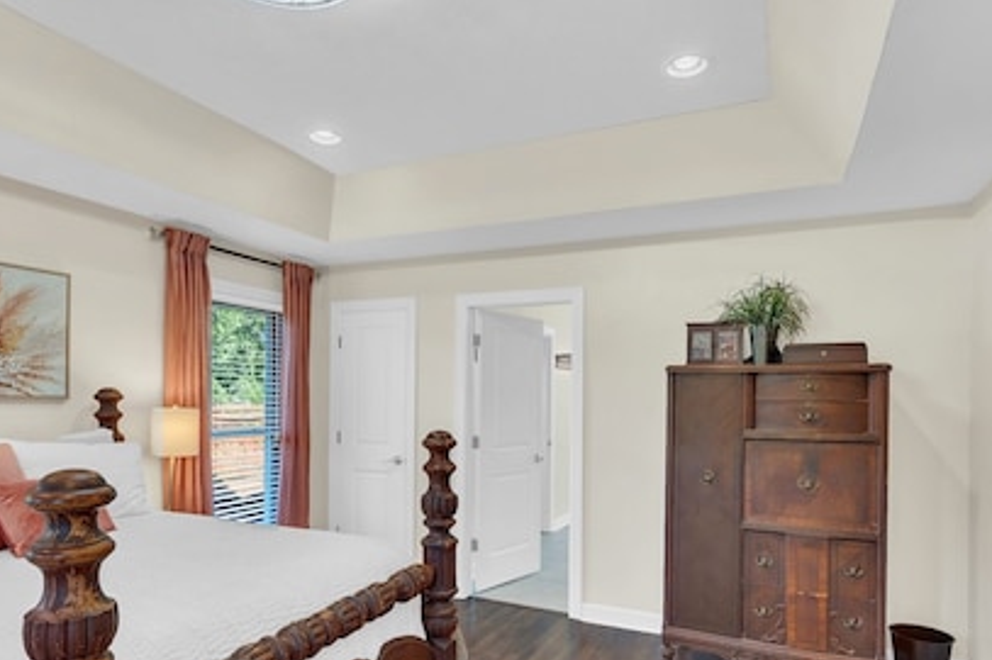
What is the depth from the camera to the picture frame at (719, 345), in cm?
310.7
